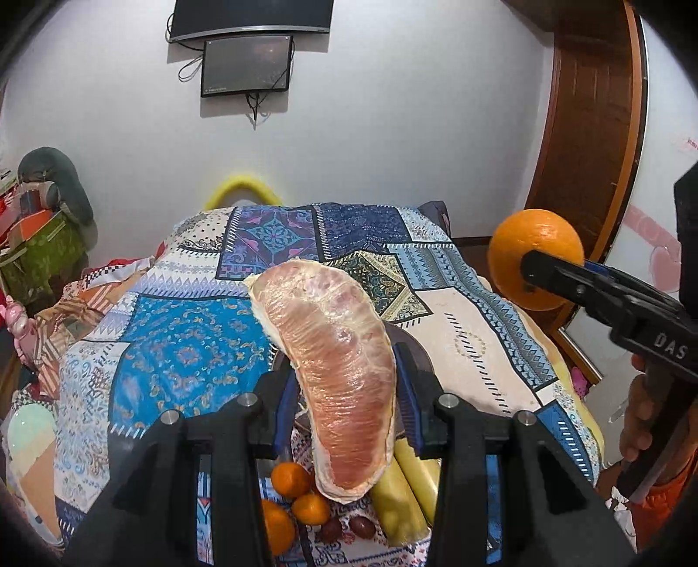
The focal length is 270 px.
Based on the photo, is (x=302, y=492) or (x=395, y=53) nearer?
(x=302, y=492)

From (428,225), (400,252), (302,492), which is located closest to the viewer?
(302,492)

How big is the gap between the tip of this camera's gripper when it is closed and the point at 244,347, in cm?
24.8

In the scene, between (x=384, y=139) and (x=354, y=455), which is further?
(x=384, y=139)

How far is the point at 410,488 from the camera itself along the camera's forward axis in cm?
19.2

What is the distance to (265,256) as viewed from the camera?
1.654 ft

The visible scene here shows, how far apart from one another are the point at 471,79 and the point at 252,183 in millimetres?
1426

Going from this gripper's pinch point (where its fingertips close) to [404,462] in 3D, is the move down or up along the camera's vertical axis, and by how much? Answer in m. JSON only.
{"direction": "down", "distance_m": 0.142}

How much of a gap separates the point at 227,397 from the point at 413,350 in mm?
241

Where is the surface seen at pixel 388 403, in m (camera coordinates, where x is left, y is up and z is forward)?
(-0.015, -0.048, 0.097)

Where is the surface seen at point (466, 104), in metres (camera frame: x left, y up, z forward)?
(-0.710, 1.082, 1.265)

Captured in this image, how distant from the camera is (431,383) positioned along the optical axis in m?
0.088

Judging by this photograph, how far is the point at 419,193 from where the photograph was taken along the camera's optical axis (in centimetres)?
156.0

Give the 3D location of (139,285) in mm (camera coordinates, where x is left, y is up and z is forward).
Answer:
(368, -8, 363)

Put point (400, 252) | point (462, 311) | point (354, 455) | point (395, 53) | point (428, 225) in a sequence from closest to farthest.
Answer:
point (354, 455) < point (462, 311) < point (400, 252) < point (428, 225) < point (395, 53)

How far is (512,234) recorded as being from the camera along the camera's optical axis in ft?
0.422

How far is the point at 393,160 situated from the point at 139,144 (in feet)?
4.421

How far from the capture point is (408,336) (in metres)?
0.357

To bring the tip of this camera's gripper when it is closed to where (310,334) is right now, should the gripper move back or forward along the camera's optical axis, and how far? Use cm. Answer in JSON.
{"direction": "back", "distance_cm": 3.2}

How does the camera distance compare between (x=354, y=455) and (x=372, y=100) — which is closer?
(x=354, y=455)

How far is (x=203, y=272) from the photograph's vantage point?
0.432 m

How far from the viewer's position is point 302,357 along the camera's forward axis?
0.095m

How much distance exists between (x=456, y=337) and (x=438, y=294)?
12.0cm

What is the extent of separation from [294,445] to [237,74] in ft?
4.140

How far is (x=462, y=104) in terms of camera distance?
49.71 inches

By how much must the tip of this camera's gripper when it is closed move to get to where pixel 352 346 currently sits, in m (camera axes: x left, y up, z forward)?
(-0.001, 0.010, -0.032)

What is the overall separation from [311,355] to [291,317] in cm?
1.6
